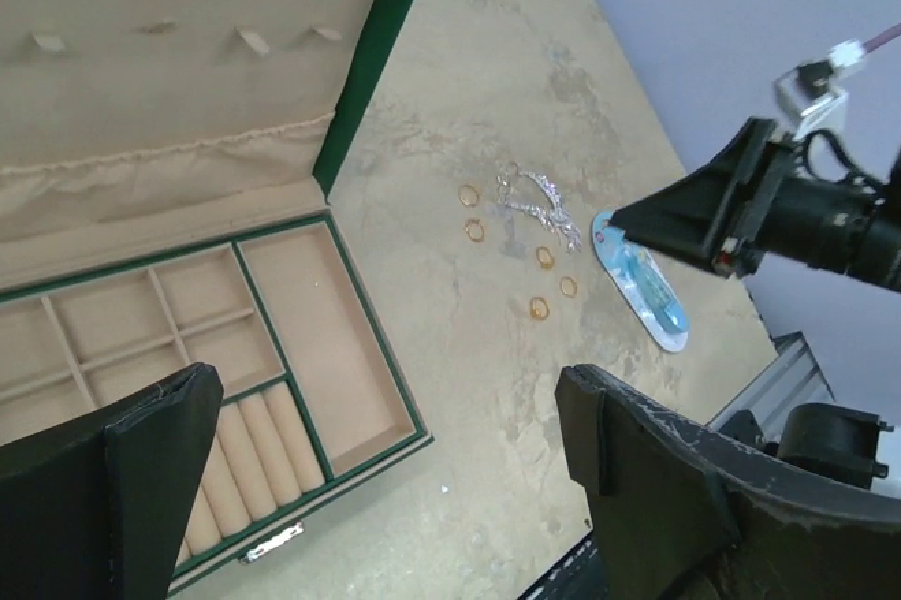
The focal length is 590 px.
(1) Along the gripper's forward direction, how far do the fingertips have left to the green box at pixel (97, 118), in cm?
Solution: 14.0
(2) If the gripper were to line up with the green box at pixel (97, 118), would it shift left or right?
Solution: left
